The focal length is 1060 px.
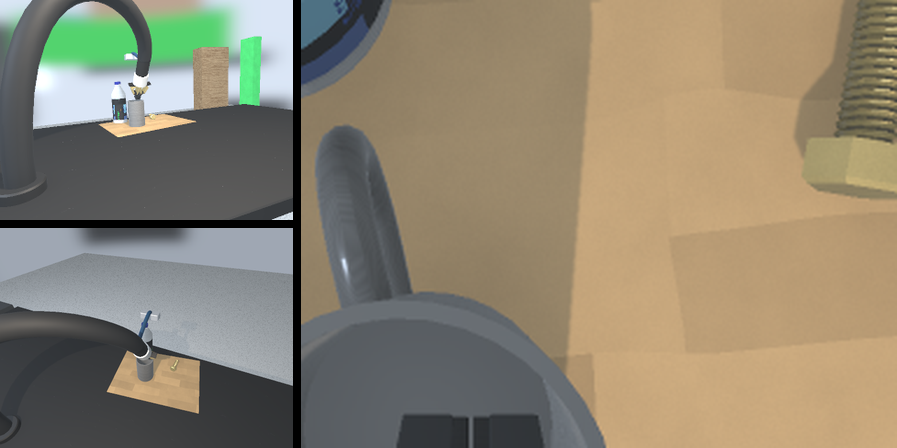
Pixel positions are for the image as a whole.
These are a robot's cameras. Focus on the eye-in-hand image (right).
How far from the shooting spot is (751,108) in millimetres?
293

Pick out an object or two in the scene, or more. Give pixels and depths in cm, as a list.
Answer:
- bolt [874, 87]: 27.8 cm
- mug [350, 409]: 27.2 cm

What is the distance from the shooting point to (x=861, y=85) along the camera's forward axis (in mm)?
281

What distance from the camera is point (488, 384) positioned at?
27.7 cm

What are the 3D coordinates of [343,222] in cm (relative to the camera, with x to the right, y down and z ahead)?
(-4.5, 0.0, 18.5)

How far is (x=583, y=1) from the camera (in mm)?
289

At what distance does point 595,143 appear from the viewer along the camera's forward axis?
0.288m

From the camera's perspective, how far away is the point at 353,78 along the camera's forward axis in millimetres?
281

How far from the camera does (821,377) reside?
0.292 m

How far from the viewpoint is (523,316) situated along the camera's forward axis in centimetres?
28.3
